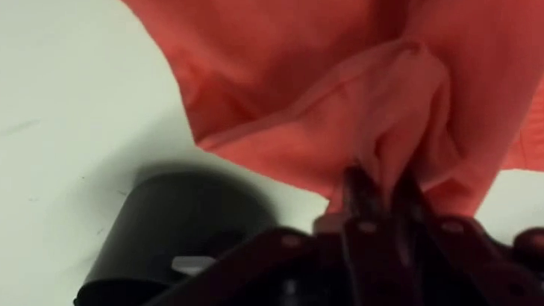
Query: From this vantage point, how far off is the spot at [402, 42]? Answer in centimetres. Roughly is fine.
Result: about 17 cm
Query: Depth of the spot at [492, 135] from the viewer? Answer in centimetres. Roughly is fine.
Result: about 17 cm
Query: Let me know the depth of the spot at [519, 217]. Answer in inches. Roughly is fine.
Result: about 13 in
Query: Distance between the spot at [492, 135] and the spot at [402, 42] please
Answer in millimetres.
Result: about 40 mm
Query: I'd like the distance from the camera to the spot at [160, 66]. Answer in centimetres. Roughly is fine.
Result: about 30 cm
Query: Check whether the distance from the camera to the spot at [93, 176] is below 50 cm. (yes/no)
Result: yes
